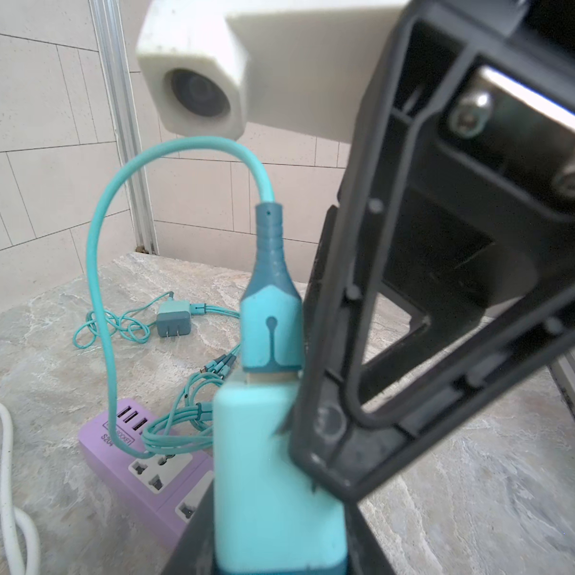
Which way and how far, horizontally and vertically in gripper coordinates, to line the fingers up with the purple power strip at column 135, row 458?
99 mm to the left, then 113 mm down

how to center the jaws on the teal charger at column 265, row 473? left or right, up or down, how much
1 mm to the left, then 29 mm up

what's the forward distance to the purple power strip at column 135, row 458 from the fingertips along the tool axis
105 mm

